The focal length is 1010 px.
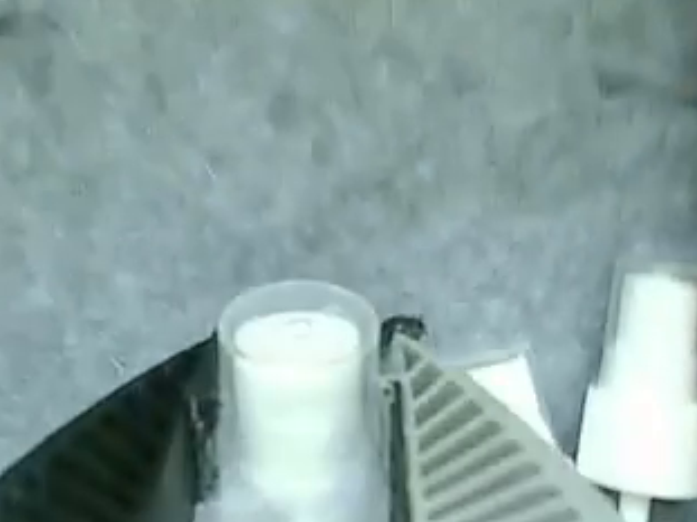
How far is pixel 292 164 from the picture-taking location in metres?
0.21

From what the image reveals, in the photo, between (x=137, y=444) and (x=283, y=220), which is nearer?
(x=137, y=444)

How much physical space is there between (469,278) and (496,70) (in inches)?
1.65

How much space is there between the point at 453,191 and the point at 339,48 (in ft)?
0.12

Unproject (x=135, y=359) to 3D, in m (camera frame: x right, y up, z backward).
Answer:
(-0.045, -0.021, -0.214)

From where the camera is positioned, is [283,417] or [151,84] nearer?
[283,417]

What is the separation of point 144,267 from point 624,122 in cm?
10.1

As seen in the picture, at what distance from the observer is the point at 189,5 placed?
0.20 meters

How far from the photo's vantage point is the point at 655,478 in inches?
7.68

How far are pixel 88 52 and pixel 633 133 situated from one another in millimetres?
110

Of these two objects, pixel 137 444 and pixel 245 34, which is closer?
pixel 137 444

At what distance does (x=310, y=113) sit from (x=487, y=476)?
0.11 meters

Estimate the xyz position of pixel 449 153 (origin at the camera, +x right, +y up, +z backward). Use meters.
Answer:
(0.020, 0.022, -0.205)

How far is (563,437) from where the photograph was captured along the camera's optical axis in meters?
0.21

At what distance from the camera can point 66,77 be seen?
0.21 metres

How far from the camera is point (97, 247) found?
0.692 ft

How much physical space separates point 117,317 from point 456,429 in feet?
0.37

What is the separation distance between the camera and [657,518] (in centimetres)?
21.3

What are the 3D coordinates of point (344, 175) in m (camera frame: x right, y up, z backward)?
(-0.001, 0.017, -0.206)

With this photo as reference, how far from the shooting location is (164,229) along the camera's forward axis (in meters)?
0.21

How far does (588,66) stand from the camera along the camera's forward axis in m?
0.20
